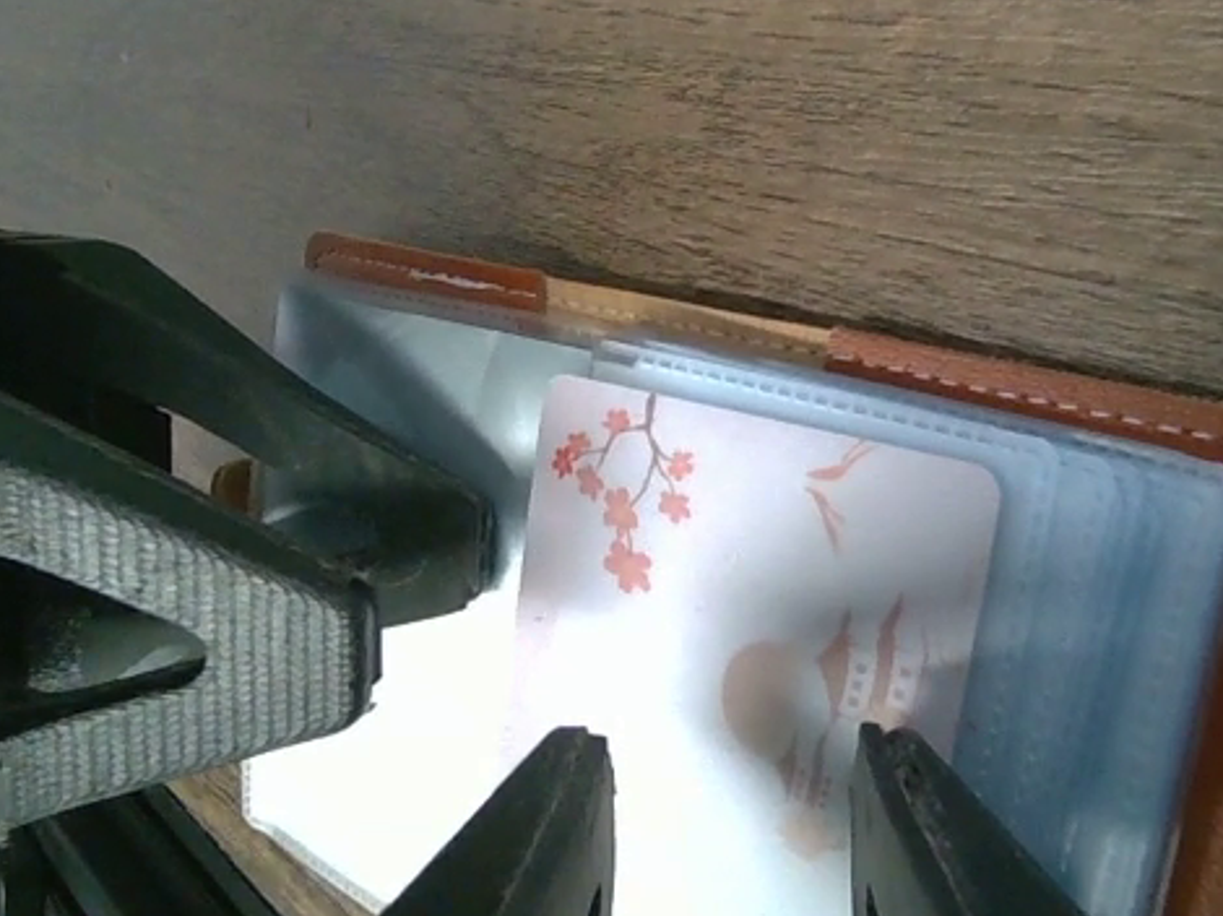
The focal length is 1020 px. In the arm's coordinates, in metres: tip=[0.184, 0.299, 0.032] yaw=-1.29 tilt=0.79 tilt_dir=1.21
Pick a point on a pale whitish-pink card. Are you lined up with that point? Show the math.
Pale whitish-pink card: at (750, 586)
Spot straight below the gripper: (792, 765)
Error right in the image ≈ -0.004 m
Error up in the image ≈ 0.017 m
Image right, in the arm's axes = (cos(yaw), sin(yaw)) = (cos(-1.29), sin(-1.29)) = (0.277, -0.961)
Image up, in the arm's axes = (-sin(yaw), cos(yaw)) = (0.961, 0.277)
Move = error right × image right + error up × image up = -0.004 × (0.277, -0.961) + 0.017 × (0.961, 0.277) = (0.015, 0.009) m
Target = tip + move = (0.184, 0.299) + (0.015, 0.009) = (0.199, 0.308) m
Distance to move = √(0.015² + 0.009²) = 0.017 m
Lined up (within 0.02 m)? 0.017 < 0.02, so yes
